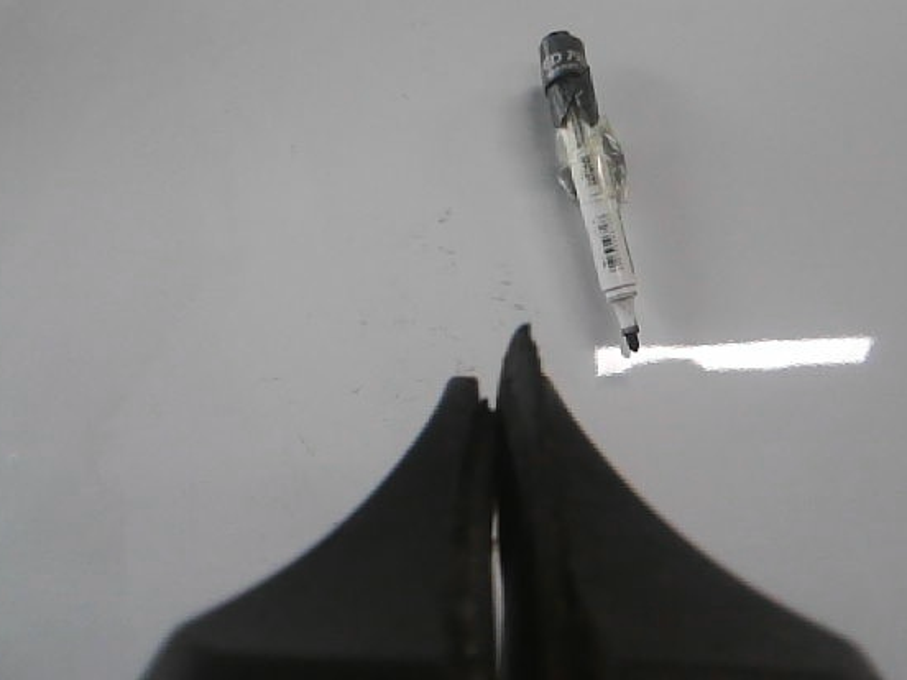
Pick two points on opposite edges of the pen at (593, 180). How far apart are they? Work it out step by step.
Actual span: about 12.8 cm
Opposite edges: (567, 31), (621, 332)
Span in the image = sqrt((621 - 567)^2 + (332 - 31)^2) = 306 px
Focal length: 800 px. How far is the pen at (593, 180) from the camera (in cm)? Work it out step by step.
Distance from the camera = focal length * actual span / span in the image = 800 * 12.8 / 306 = 33.5 cm
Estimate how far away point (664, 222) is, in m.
0.350
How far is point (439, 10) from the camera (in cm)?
37.5
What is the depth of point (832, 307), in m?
0.339
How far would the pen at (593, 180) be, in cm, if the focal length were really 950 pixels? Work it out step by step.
Distance from the camera = focal length * actual span / span in the image = 950 * 12.8 / 306 = 39.7 cm
